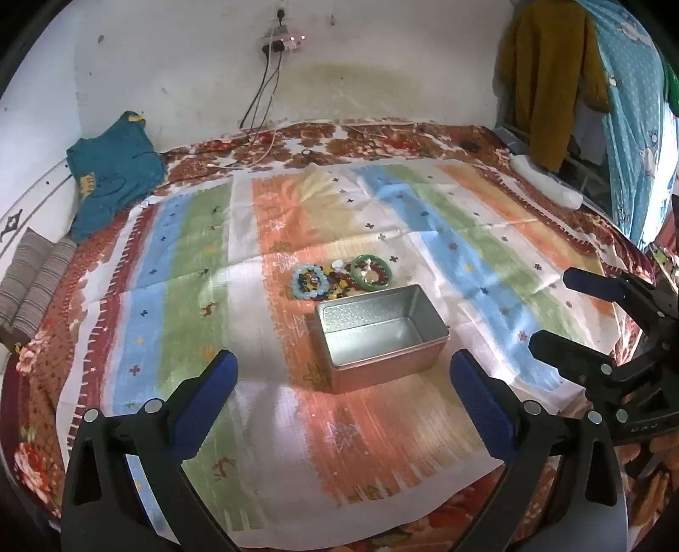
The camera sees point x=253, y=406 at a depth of 263 mm.
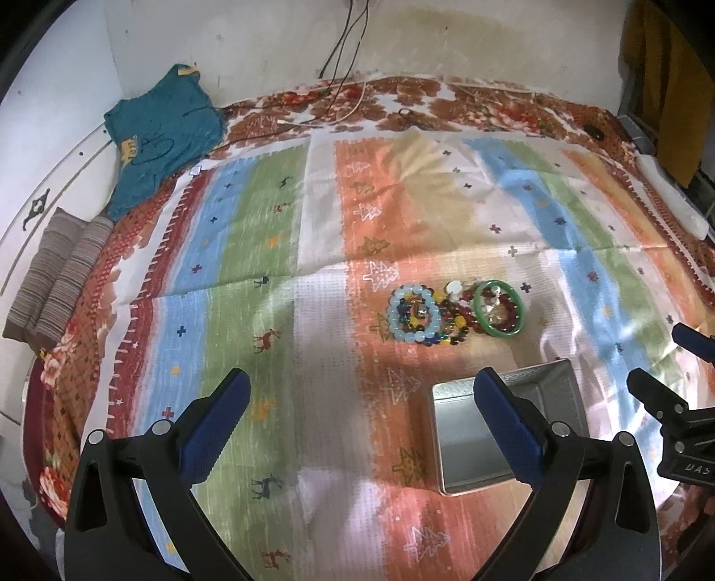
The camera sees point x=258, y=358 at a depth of 284 mm.
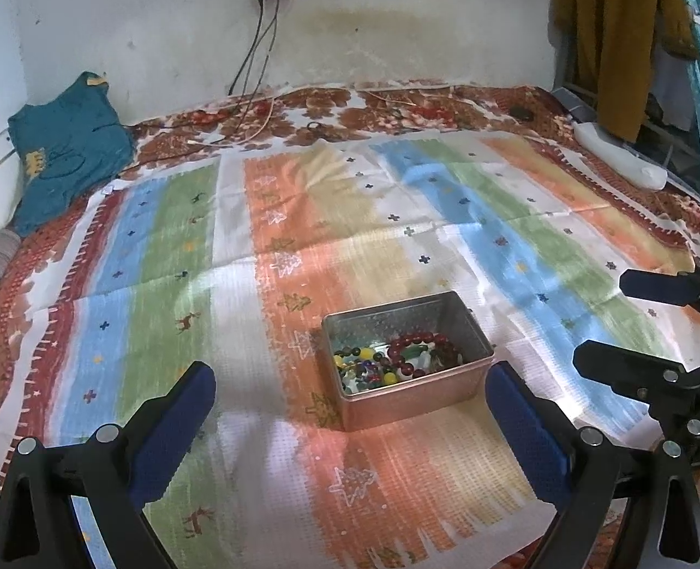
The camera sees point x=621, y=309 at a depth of 388 mm.
